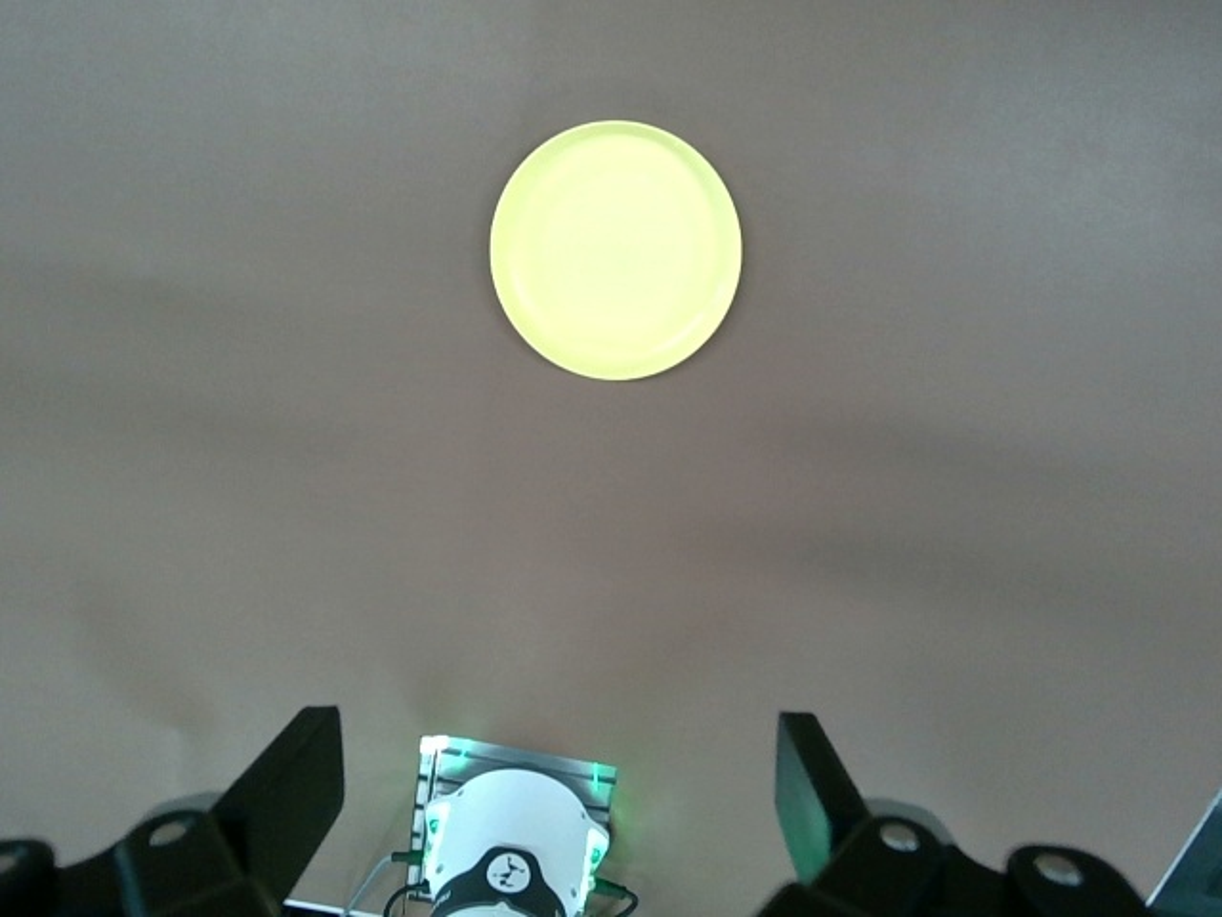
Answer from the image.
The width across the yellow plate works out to 18.4 centimeters.
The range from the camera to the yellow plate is 55.1 centimeters.
